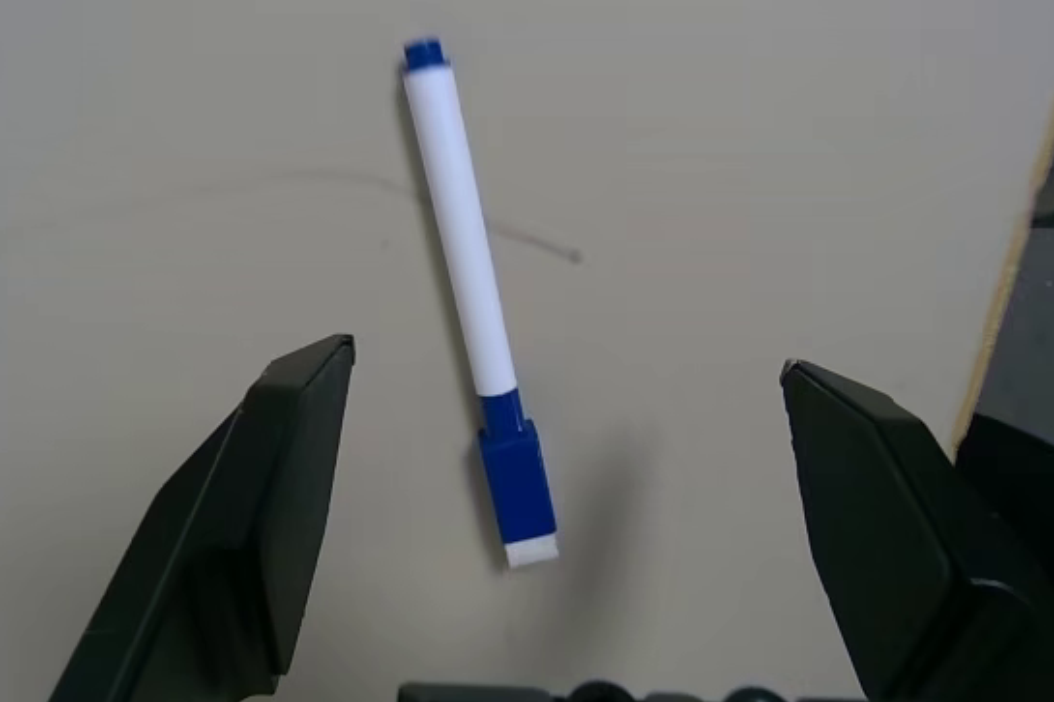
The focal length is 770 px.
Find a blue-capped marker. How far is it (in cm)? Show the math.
Position in the image: (470, 292)
Opposite edges: (421, 42), (534, 563)
Size in the image = sqrt((534 - 421)^2 + (563 - 42)^2) = 533 px
True size ≈ 12.6 cm
Distance from the camera = focal length * true size / size in the image = 770 * 12.6 / 533 = 18.2 cm
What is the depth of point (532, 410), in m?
0.187
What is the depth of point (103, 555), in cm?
18.4
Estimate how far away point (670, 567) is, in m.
0.203
